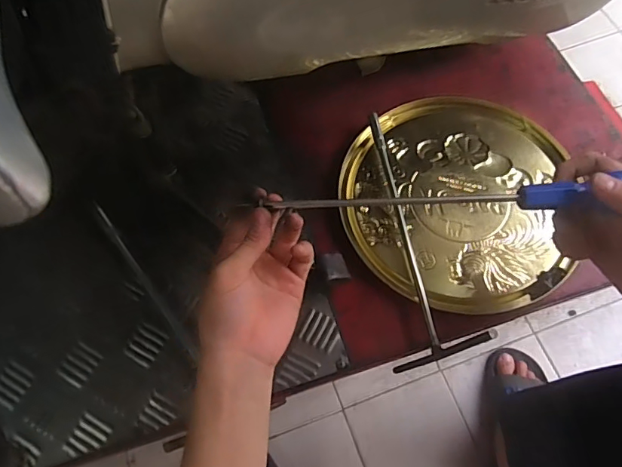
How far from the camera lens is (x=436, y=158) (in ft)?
1.813

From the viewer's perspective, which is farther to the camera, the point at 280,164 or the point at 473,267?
the point at 280,164

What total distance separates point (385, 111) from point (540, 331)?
58.6 centimetres

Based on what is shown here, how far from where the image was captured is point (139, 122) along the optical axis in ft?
1.183

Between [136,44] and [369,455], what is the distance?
78.8cm

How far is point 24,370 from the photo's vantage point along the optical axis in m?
0.471

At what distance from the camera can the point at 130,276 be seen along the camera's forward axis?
1.667 ft

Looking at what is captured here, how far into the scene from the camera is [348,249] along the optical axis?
0.507 metres

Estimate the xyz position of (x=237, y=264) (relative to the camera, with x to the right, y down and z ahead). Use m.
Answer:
(-0.054, 0.022, 0.347)

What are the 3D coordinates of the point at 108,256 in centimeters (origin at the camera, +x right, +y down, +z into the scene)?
(-21.9, 2.4, 51.7)

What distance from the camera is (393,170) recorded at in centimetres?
54.6

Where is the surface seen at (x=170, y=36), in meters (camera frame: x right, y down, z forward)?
(-0.078, -0.109, 0.263)

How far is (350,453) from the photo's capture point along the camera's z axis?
2.780 ft

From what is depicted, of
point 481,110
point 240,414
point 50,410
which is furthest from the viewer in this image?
point 481,110

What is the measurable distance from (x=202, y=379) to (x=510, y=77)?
504mm

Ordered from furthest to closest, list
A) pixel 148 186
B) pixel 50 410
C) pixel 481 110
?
pixel 481 110
pixel 148 186
pixel 50 410

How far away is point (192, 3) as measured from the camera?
0.252 meters

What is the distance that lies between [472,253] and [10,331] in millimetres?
484

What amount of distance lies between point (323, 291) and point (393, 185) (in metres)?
0.140

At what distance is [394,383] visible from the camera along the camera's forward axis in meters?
0.883

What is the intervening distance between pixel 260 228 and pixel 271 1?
0.498 feet

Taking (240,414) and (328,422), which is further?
(328,422)

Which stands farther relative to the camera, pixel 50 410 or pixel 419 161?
pixel 419 161
